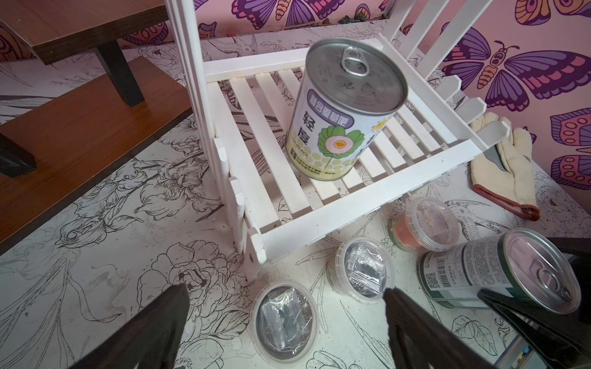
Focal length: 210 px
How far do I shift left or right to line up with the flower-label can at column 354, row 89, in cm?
Measured left/right from the fingertips, the flower-label can at column 354, row 89 sits 4.5cm right.

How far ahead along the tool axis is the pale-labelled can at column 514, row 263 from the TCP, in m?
The gripper's remaining advance to be level with the pale-labelled can at column 514, row 263 is 0.087m.

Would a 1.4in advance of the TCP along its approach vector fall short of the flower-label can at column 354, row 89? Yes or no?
Yes.

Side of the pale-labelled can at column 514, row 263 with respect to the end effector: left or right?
Compared with the jaws, the pale-labelled can at column 514, row 263 is off to the right.

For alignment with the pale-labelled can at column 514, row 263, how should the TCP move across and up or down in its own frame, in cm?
In the tool frame, pointing the fingers straight at the pale-labelled can at column 514, row 263 calls for a shift of 22.9cm right and 7.5cm down.

